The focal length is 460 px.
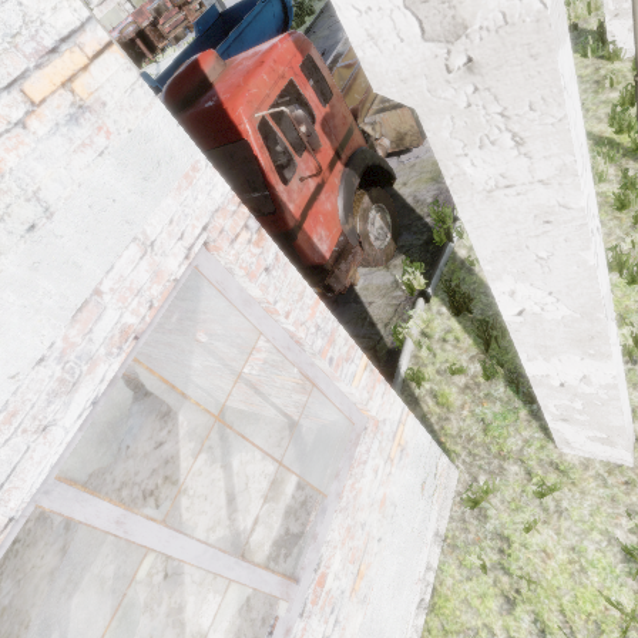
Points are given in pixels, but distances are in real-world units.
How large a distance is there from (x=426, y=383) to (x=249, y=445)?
234 cm

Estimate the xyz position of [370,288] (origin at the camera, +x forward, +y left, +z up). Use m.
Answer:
(7.42, -0.83, 0.53)

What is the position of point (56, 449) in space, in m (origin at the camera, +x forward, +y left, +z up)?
(1.78, 1.02, -0.50)

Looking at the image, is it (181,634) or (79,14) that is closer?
(79,14)

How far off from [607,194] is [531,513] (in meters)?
4.33

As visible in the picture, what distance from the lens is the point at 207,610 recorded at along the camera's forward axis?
437cm

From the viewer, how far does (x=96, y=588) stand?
5.12m

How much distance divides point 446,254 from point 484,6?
5447 mm

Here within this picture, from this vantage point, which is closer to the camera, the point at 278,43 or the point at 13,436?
the point at 13,436

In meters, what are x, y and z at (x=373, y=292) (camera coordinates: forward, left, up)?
(7.34, -0.87, 0.46)

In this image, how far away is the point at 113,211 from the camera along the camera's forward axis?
1.87m

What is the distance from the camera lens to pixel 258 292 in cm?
263

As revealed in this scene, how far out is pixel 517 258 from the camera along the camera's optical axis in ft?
8.79

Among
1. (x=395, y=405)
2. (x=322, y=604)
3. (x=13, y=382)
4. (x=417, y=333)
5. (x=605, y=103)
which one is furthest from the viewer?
(x=605, y=103)

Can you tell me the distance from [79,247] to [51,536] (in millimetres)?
5678

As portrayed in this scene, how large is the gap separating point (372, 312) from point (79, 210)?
222 inches

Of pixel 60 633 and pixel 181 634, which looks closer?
pixel 181 634

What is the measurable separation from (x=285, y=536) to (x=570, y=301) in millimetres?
3195

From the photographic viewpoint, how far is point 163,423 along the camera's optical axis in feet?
20.1

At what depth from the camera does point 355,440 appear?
371 centimetres

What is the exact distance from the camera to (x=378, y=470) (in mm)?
3781

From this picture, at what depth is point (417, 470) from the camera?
436cm

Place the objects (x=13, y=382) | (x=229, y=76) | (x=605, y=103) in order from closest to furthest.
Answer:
1. (x=13, y=382)
2. (x=229, y=76)
3. (x=605, y=103)
